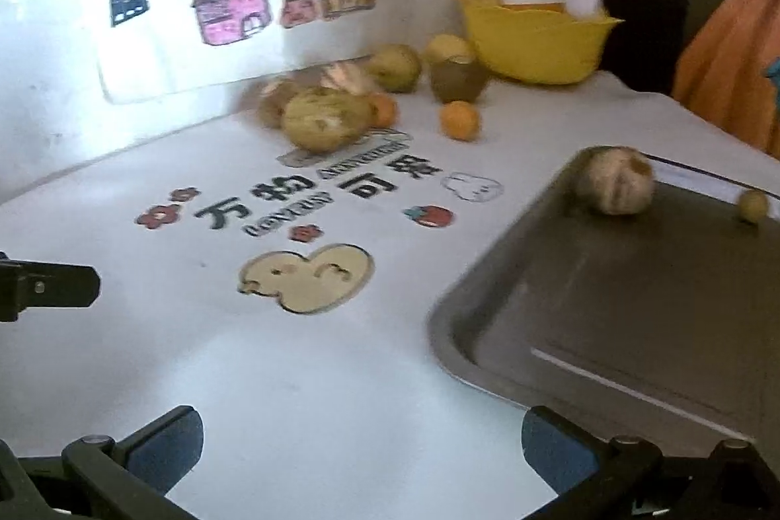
Query: If the small greenish-brown fruit at pixel x=324, y=121 and the small round brownish-yellow fruit at pixel x=461, y=121 were packed into a tray keeping their left-to-right order from the photo, which end would the small round brownish-yellow fruit at pixel x=461, y=121 go in, left or right?
Result: Right.
Query: After turning this image 90 degrees to the left, is the yellow bowl at pixel x=534, y=46 in the bottom or top half?
Result: Top.
Query: Which is horizontally closer to the left edge of the image, the small round brownish-yellow fruit at pixel x=461, y=121 or the small greenish-brown fruit at pixel x=324, y=121?
Result: The small greenish-brown fruit.
